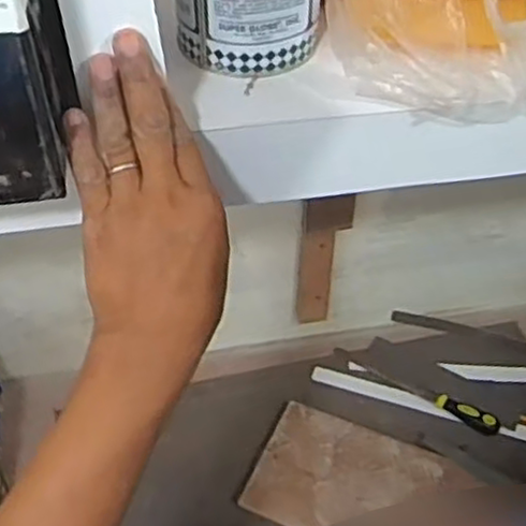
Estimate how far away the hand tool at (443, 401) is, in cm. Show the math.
Edge pixels: (336, 349), (499, 429)
Actual span parallel to the image plane ~ 30.8 cm
Apparent span = sqrt((499 - 336)**2 + (429 - 349)**2) = 182 px
Focal length ~ 740 px
Distance = focal length * actual span / apparent span = 740 * 30.8 / 182 = 125.2 cm
